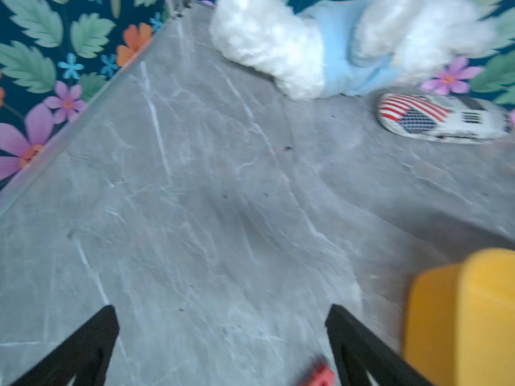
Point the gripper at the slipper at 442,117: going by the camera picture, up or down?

up

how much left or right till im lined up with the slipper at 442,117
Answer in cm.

right: 27

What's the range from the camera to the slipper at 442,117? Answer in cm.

27

